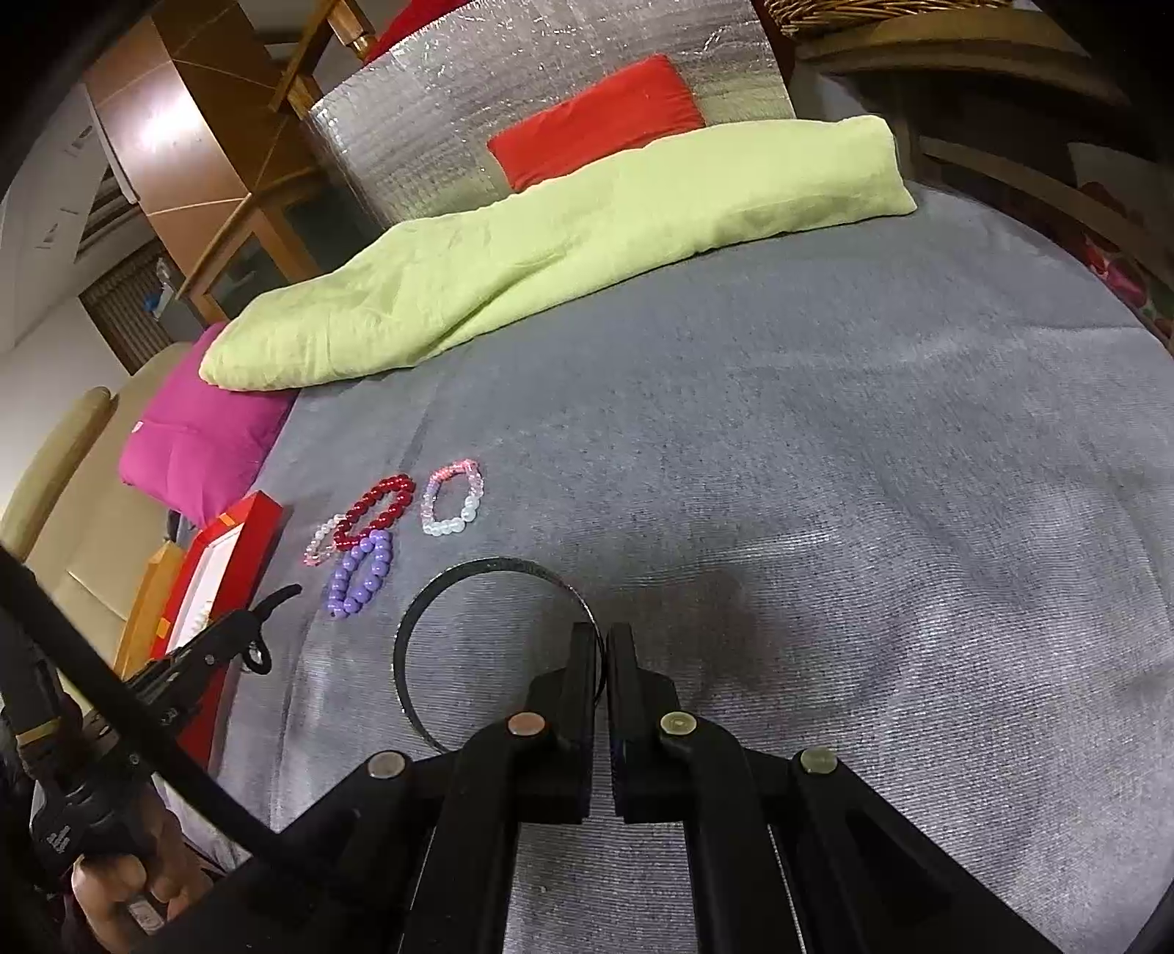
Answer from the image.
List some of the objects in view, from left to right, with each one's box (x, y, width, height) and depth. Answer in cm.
- light green blanket: [200, 117, 716, 273], 40.7 cm
- pink white bead bracelet: [303, 513, 42, 54], 29.8 cm
- purple bead bracelet: [325, 529, 67, 90], 24.1 cm
- red bead bracelet: [333, 473, 82, 80], 28.3 cm
- clear pink bead bracelet: [420, 459, 64, 77], 25.7 cm

